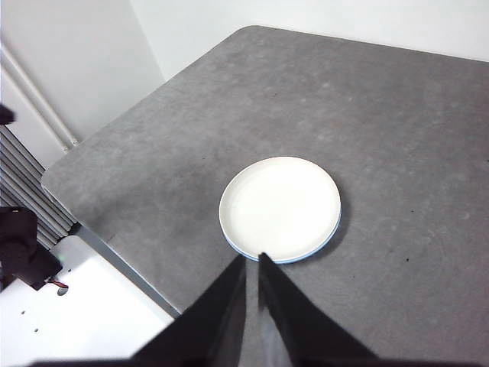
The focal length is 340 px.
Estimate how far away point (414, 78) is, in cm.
74.4
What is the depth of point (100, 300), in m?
0.559
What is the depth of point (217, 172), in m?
0.690
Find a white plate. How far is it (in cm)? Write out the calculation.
Pixel: (280, 206)
Edge pixels: (219, 209), (340, 209)
Span in pixels = 340 - 219 = 121 px
Physical span ≈ 20.3 cm
Depth = focal length * physical span / span in pixels = 340 * 20.3 / 121 = 57.0 cm
